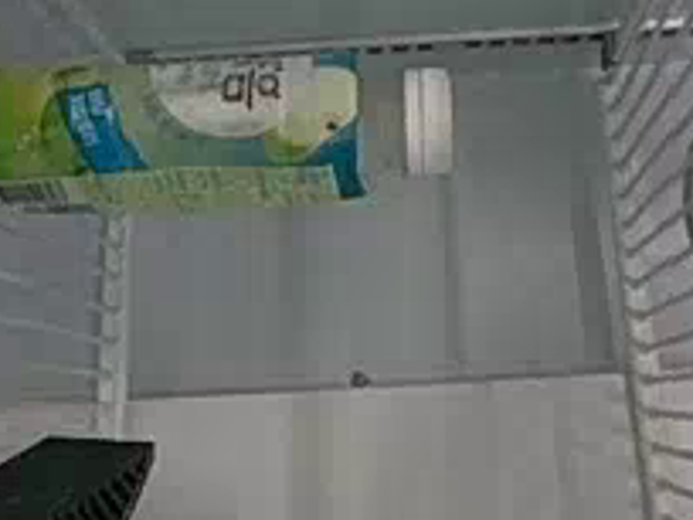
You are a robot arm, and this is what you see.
Guess how far the point at <103, 144> is from the lens.
26.5 centimeters

Which one's nearer, the point at <504, 39> or the bottle at <161, 130>?
The bottle at <161, 130>

What's the distance to the point at <354, 392> from the camera position?
40.7 centimeters

How far is the point at <219, 144> from me, looking through this camera?
26.1 centimeters

Looking at this photo, what's the depth of the point at <11, 518>?
14.9 centimeters

distance camera the point at <531, 310>
41.9 centimeters

What depth does the camera see the point at <222, 270> at?
44.3 centimeters

